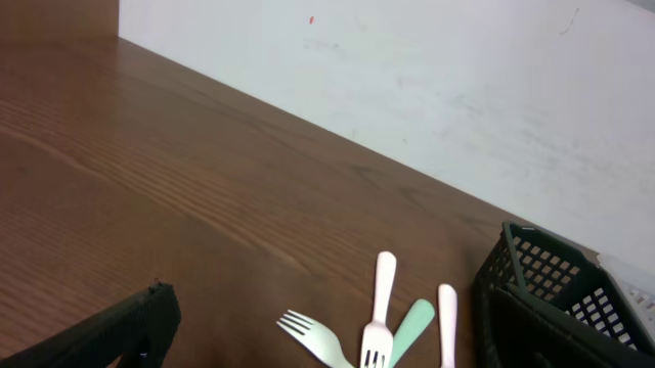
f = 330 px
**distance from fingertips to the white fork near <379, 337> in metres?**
0.235m

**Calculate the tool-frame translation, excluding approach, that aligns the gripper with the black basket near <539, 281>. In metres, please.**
0.248m right, 0.203m down

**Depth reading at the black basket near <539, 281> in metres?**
0.390m

